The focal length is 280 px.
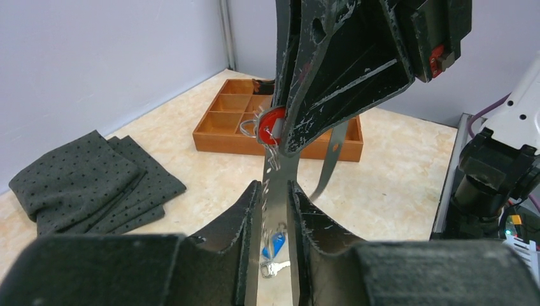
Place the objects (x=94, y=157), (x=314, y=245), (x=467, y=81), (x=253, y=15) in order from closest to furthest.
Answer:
(x=314, y=245) → (x=94, y=157) → (x=467, y=81) → (x=253, y=15)

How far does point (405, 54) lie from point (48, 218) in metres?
0.549

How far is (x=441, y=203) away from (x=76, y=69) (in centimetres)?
77.3

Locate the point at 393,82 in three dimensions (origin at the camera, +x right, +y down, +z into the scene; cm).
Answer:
(6.1, -3.6, 14.1)

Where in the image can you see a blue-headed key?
[275,243]

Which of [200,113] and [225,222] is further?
[200,113]

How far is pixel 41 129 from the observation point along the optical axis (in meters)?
0.570

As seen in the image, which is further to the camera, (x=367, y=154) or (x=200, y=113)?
(x=200, y=113)

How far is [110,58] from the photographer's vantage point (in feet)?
2.102

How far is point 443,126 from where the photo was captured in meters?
0.635

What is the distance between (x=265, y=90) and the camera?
68.2cm

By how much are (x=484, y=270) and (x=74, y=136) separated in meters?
0.773

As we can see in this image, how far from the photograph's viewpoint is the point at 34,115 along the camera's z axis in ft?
1.812

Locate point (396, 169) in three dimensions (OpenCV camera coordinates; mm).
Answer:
(238, 32, 536)

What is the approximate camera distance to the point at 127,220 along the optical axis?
1.466 ft

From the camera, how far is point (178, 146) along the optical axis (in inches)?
24.37

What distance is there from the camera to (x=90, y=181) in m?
0.485

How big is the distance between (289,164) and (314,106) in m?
0.044
